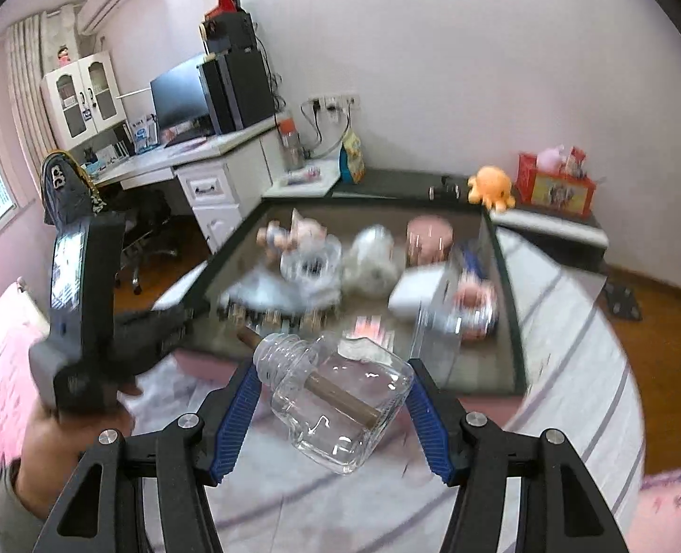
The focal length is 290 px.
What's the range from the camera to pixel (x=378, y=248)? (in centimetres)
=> Its depth is about 26.6 cm.
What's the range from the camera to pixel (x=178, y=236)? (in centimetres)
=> Its depth is about 198.2 cm.
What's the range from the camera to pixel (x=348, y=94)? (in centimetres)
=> Its depth is about 115.7 cm.
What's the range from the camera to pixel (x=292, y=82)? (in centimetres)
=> Its depth is about 118.3 cm.
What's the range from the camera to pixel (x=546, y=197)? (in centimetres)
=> Its depth is about 92.4 cm.
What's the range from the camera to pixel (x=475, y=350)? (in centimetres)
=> Its depth is about 22.0 cm.
